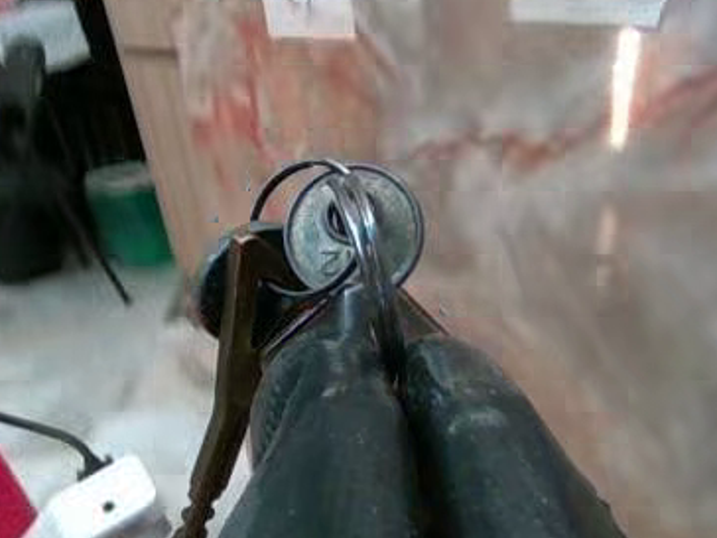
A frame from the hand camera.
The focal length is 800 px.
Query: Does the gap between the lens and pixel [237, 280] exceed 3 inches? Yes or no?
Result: yes
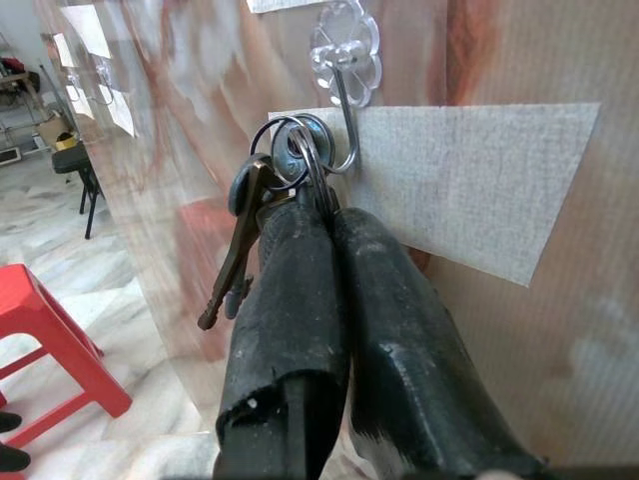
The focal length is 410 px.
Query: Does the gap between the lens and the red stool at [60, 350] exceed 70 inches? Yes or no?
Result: no
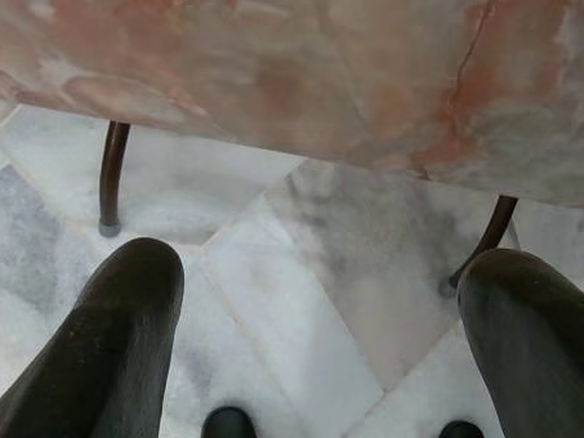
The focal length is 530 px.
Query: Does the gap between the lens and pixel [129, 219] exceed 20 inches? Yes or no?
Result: yes
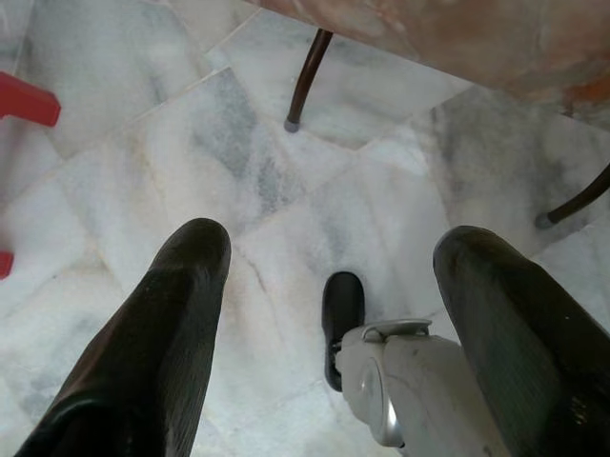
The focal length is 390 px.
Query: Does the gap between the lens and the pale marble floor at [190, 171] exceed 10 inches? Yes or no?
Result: yes
